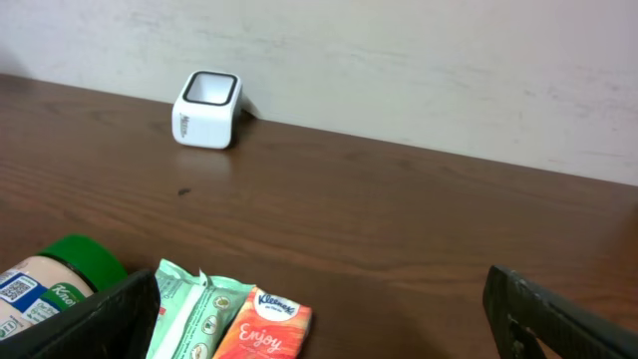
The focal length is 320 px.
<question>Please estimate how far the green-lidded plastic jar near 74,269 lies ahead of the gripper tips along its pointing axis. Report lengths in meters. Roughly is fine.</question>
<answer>about 0.09m</answer>
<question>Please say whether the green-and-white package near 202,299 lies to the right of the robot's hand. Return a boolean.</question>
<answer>false</answer>
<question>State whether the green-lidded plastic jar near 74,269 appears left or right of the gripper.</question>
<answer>left</answer>
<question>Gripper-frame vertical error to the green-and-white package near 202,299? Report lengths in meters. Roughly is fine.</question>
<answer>down by 0.11m</answer>
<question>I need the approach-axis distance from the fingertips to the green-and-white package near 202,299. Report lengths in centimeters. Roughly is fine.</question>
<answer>about 10cm</answer>
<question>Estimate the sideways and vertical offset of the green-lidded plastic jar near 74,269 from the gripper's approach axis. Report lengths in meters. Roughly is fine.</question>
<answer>left by 0.16m, then down by 0.07m</answer>
